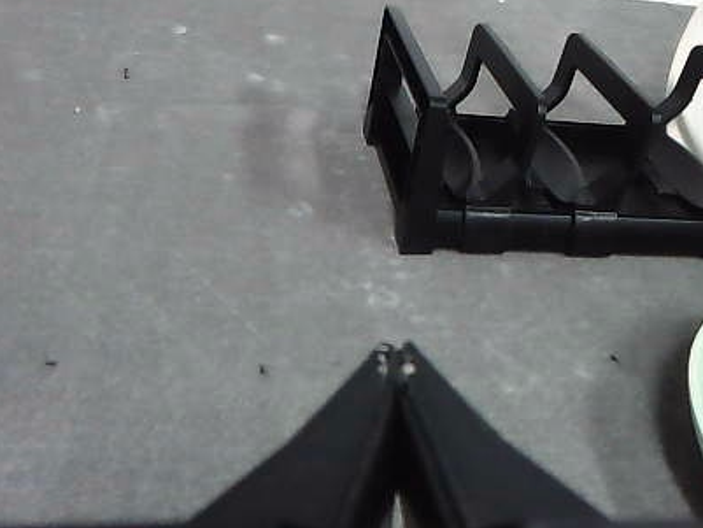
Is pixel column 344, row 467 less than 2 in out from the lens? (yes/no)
no

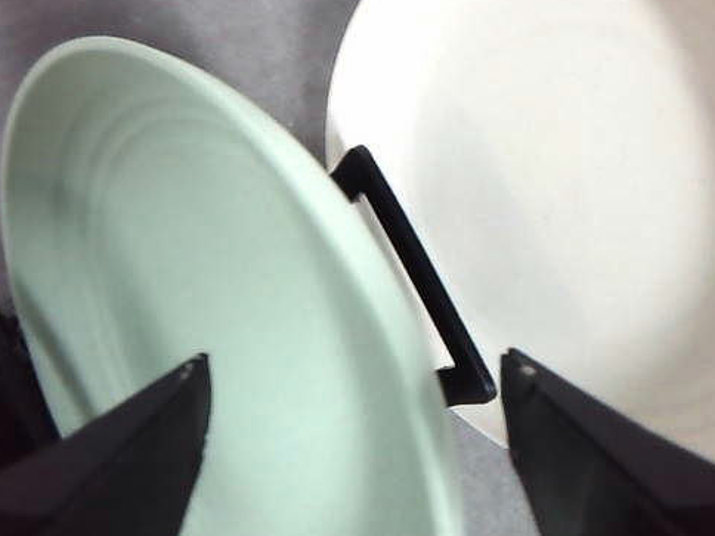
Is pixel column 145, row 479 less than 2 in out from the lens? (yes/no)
no

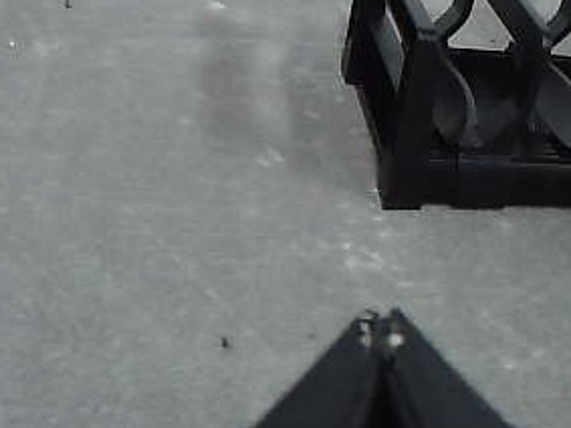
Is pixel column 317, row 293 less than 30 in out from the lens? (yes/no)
yes

